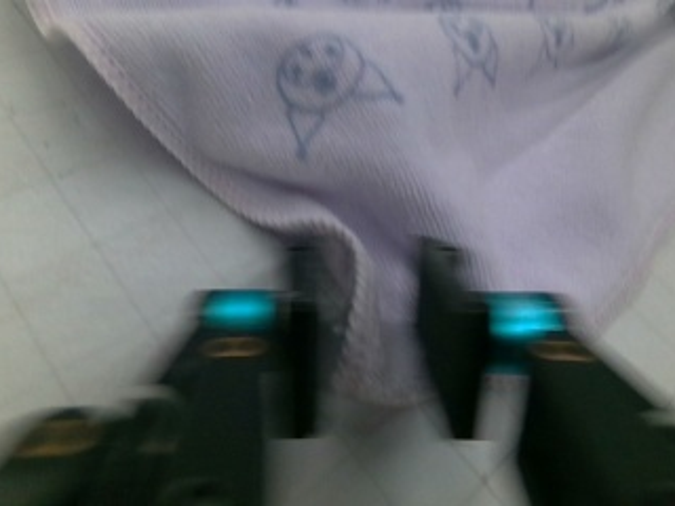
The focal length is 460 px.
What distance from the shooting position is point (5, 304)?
0.308 ft

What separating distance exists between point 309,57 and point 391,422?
0.087 metres

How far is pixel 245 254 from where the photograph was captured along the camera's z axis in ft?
0.375

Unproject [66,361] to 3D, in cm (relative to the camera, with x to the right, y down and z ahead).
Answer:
(-5.5, 2.2, 9.1)

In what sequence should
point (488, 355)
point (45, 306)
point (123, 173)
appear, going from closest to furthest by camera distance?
1. point (488, 355)
2. point (45, 306)
3. point (123, 173)

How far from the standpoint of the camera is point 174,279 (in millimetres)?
108

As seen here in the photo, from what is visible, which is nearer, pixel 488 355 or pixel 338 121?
pixel 488 355

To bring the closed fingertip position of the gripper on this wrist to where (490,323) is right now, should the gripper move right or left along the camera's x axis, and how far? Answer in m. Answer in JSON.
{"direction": "right", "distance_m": 0.018}

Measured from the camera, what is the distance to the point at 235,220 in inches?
4.12

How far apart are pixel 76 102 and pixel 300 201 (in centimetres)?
7.5

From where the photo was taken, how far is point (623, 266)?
144 millimetres

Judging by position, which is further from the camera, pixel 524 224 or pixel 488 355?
pixel 524 224

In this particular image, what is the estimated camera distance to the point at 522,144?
165 mm

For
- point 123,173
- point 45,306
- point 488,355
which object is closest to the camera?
point 488,355

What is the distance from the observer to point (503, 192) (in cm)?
14.5

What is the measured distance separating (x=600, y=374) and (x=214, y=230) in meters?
0.090

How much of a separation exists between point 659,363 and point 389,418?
0.090 meters

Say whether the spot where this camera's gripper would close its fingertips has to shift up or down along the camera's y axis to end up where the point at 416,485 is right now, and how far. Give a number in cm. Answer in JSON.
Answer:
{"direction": "down", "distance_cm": 4.2}

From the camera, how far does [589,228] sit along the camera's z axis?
0.490 feet

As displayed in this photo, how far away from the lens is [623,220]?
6.30 inches

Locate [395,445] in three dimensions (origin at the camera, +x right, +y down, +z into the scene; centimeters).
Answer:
(1.3, 4.3, 10.1)

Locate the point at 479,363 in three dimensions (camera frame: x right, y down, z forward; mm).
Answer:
(23, 18, 74)

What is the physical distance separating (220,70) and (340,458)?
8.9 centimetres

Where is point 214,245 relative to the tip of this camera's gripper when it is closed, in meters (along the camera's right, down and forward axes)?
(-0.038, -0.009, 0.002)

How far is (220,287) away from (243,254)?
1.0 cm

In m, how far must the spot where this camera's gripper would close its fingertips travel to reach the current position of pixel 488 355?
0.044
